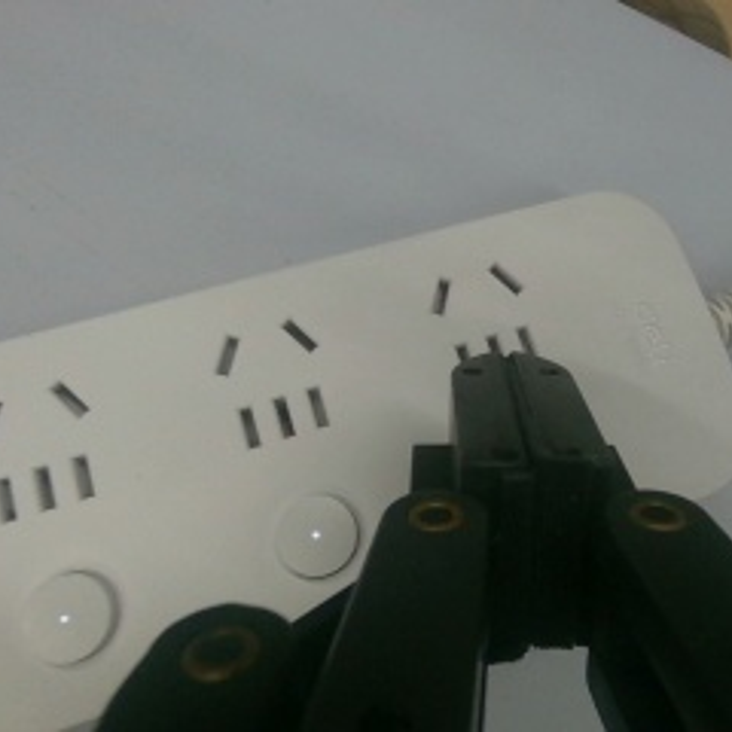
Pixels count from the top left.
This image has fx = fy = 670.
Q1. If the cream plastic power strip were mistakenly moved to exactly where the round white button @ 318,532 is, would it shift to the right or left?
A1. right

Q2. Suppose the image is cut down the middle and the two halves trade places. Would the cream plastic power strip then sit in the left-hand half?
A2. no

